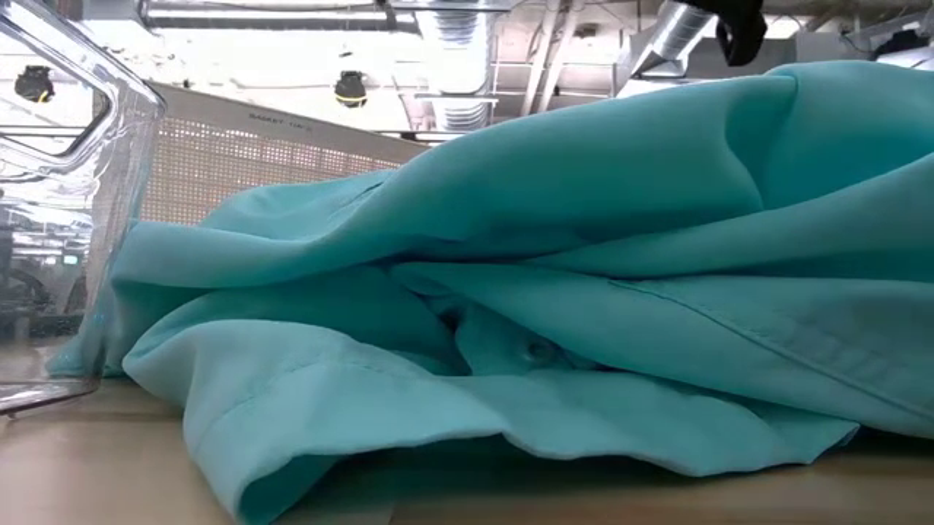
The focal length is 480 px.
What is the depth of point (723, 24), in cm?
48.7
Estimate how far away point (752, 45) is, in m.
0.447
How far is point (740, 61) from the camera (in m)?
0.462
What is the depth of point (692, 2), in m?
0.428
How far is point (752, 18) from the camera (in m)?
0.450
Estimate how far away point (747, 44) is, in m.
0.446
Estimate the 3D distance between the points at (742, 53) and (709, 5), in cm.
6.2
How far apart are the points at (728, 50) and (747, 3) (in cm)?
4.8
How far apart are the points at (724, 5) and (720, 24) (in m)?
0.076
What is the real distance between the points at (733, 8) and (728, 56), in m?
0.059
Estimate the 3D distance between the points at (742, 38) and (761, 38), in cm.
1.9
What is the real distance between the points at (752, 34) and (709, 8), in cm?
4.9
